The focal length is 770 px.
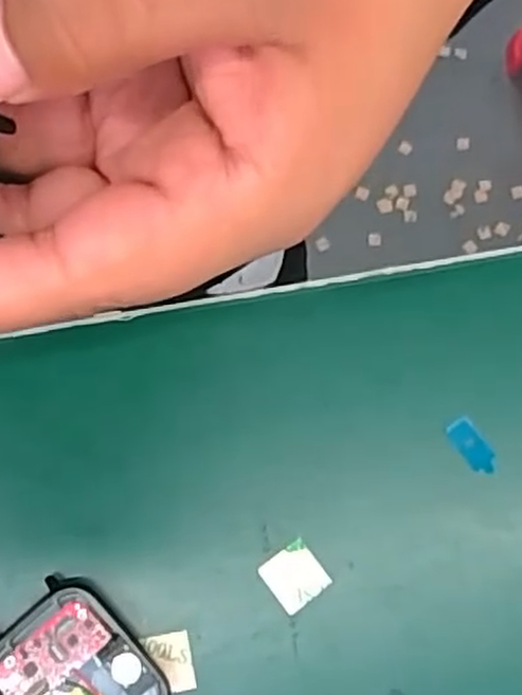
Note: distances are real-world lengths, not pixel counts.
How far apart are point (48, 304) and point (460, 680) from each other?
0.158 metres

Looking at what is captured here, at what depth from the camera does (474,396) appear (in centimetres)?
23.9

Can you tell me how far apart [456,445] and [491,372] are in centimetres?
2.5

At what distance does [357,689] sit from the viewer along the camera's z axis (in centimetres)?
21.4

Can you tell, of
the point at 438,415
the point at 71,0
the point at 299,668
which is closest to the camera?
the point at 71,0

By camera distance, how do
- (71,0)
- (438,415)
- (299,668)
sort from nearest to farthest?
1. (71,0)
2. (299,668)
3. (438,415)

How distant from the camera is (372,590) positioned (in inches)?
8.70

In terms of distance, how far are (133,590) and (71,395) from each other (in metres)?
0.059

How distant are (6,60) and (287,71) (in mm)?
49

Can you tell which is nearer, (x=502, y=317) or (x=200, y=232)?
(x=200, y=232)

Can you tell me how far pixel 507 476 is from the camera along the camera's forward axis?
23.5 centimetres

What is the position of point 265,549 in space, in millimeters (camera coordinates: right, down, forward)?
(1, 57, 219)

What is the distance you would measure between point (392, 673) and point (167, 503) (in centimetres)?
7.7

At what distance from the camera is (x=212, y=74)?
13.8 centimetres

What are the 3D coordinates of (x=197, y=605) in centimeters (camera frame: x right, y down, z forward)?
(-1.8, 7.2, 21.3)

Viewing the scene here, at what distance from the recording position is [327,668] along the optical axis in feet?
0.703

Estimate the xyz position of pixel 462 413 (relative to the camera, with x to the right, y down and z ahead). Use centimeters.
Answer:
(5.8, 2.0, 23.7)

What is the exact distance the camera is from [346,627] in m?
0.217

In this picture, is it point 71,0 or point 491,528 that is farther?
point 491,528

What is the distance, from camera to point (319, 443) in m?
0.230

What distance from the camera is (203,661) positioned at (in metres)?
0.209

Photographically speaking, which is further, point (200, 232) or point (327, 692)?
point (327, 692)

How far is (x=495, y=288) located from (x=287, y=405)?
73 mm
